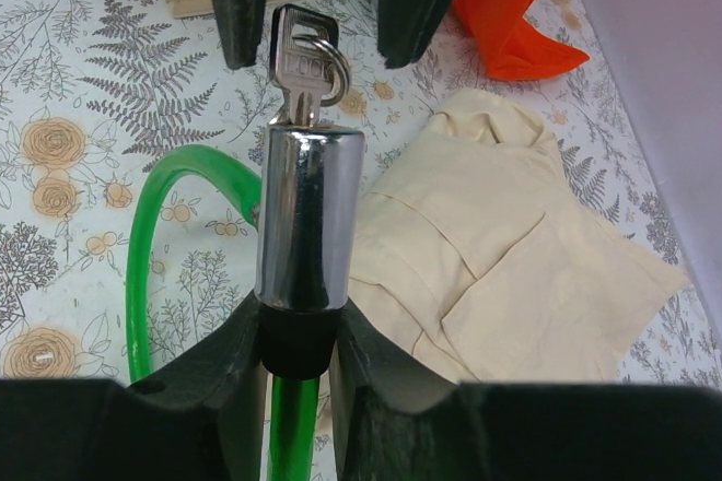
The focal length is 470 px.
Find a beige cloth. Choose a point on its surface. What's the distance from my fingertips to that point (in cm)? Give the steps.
Where the fingertips would meet: at (298, 301), depth ≈ 14.9 cm
Beige cloth: at (503, 284), depth ≈ 31.9 cm
Forward = object depth − fingertip depth = 31.9 − 14.9 = 17.0 cm
Right of the fingertips ≈ 13.8 cm
Down from the fingertips ≈ 1.0 cm
Distance = √(forward² + right² + down²) = √(17.0² + 13.8² + 1.0²) = 21.9 cm
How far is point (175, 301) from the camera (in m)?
0.314
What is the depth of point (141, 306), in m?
0.280
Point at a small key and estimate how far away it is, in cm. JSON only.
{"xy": [301, 66], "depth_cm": 9.7}
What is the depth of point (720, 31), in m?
0.479
